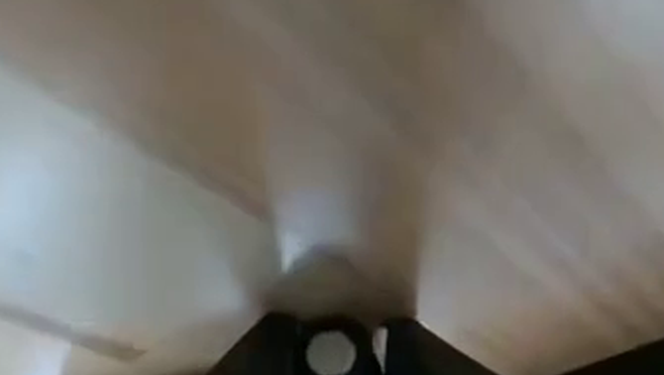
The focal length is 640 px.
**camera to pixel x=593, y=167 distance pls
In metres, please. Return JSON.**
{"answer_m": 0.078}

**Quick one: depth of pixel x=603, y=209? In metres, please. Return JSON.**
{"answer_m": 0.084}

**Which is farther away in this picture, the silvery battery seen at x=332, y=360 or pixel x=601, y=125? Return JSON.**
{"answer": "silvery battery seen at x=332, y=360"}

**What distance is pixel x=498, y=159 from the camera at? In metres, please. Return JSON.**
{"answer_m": 0.075}

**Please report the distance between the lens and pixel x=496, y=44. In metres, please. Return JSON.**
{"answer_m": 0.062}

